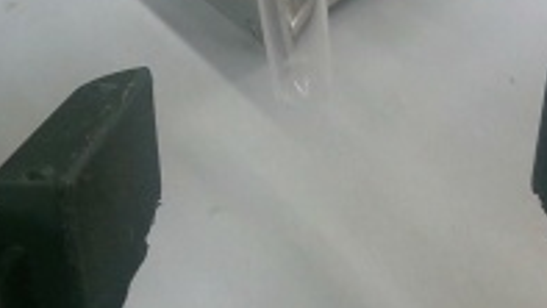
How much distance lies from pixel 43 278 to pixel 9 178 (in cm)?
1.3

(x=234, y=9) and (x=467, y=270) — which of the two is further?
(x=234, y=9)

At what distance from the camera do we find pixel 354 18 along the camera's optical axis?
23.7 cm

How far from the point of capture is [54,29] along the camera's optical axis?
259mm

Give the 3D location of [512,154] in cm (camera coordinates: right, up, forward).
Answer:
(7.8, 0.0, 19.4)

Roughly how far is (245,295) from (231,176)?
0.042 m

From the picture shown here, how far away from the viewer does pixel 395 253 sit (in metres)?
0.183

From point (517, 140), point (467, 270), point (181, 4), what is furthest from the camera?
point (181, 4)

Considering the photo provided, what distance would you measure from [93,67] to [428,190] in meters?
0.140

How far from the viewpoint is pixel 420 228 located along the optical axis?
186 millimetres

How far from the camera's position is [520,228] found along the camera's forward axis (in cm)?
18.0

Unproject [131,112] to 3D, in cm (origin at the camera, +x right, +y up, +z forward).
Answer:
(-2.1, 0.7, 9.3)

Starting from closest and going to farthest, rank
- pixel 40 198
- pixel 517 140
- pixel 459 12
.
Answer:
pixel 40 198 → pixel 517 140 → pixel 459 12

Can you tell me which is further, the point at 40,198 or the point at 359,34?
the point at 359,34

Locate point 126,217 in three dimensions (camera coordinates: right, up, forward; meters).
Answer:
(-0.021, -0.009, 0.091)

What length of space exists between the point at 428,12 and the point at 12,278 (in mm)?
197

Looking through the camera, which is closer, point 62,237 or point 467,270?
point 62,237

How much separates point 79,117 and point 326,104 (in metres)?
0.138

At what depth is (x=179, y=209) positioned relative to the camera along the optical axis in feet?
0.665

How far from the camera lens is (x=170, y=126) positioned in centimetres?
22.2

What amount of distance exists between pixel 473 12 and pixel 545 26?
0.027 metres

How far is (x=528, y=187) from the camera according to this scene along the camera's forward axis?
187 mm

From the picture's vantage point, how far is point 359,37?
9.10 inches
